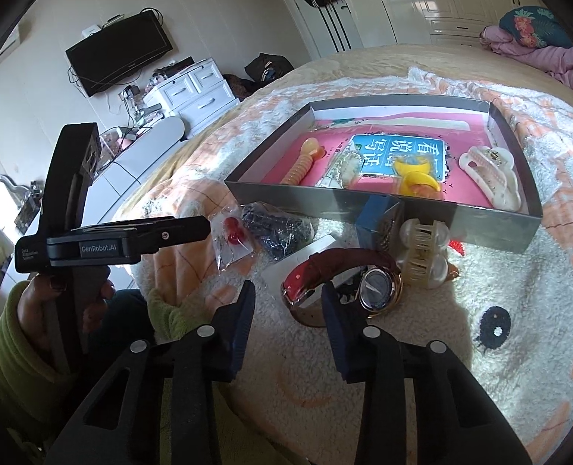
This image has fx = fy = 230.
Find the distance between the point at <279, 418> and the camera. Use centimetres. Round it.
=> Its depth is about 11 cm.
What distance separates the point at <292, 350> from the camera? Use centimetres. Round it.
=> About 14 cm.
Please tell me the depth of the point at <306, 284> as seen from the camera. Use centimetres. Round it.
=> Estimated at 10 cm.
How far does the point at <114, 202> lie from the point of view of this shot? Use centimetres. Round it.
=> That's 99 cm.
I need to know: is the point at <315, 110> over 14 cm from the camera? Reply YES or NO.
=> YES.
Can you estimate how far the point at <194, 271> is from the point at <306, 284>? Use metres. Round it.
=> About 0.16 m apart.
